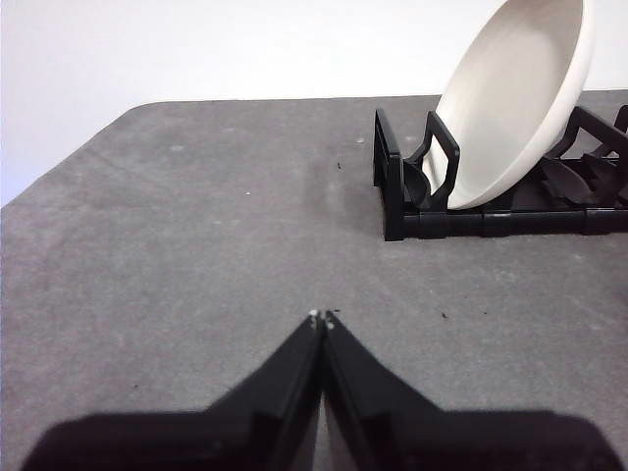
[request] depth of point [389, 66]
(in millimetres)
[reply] 703
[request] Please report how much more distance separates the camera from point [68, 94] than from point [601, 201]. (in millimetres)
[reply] 361
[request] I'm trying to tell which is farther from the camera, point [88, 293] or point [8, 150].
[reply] point [8, 150]
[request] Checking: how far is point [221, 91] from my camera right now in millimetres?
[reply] 725
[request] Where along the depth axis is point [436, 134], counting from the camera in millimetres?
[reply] 396
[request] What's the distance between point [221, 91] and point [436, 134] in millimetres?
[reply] 446
